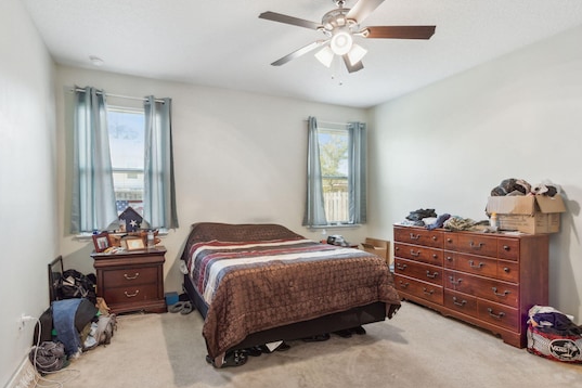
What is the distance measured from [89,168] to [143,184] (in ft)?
2.00

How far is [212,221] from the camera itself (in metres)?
4.37

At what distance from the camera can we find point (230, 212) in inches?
176

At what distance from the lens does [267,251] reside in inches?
130

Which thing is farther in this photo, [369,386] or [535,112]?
[535,112]

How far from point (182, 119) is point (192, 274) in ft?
6.62

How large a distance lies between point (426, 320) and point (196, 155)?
3.36 metres

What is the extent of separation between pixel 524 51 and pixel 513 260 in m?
2.10

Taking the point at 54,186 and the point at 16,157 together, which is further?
the point at 54,186

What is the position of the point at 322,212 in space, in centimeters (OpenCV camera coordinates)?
(49, 30, 503)

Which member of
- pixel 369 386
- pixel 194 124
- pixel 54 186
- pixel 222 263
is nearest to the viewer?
pixel 369 386

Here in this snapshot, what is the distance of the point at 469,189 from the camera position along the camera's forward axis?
3.81 meters

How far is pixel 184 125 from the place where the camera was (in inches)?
166

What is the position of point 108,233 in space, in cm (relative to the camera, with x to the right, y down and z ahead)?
(-209, 45, 367)

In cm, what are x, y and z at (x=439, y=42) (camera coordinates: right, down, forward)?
(144, -147, 311)

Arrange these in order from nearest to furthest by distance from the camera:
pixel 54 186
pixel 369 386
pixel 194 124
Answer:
pixel 369 386 < pixel 54 186 < pixel 194 124

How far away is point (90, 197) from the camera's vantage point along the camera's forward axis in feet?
12.0

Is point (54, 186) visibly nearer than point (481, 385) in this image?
No

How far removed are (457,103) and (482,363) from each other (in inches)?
113

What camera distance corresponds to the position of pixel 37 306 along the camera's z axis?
2.58 m

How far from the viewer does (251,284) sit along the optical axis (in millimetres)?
2420

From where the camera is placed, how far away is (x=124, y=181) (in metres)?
3.95

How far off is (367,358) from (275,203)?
2.65 meters
